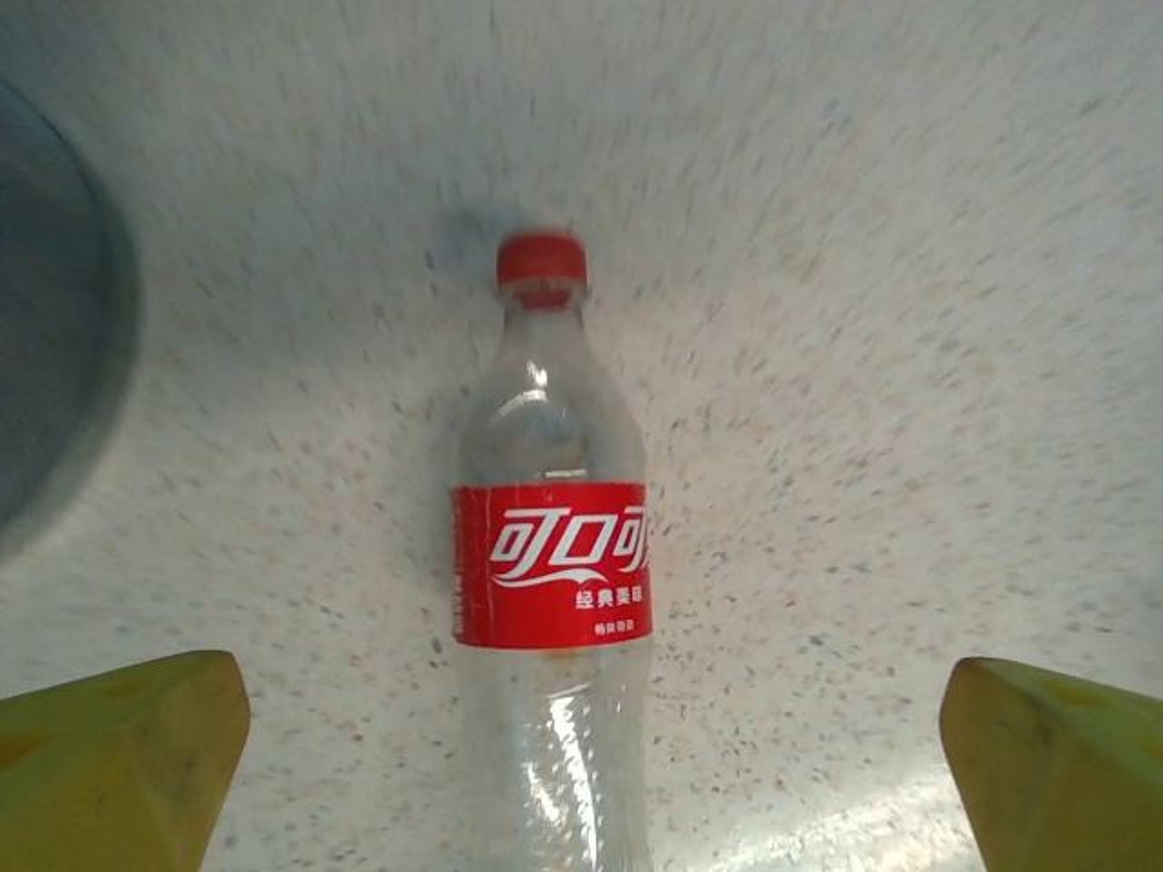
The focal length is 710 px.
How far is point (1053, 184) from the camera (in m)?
0.279
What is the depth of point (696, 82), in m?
0.279
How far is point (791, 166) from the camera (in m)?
0.276
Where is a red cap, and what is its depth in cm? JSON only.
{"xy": [531, 253], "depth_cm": 22.5}
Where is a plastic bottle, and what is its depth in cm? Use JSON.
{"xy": [551, 618], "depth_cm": 19.3}
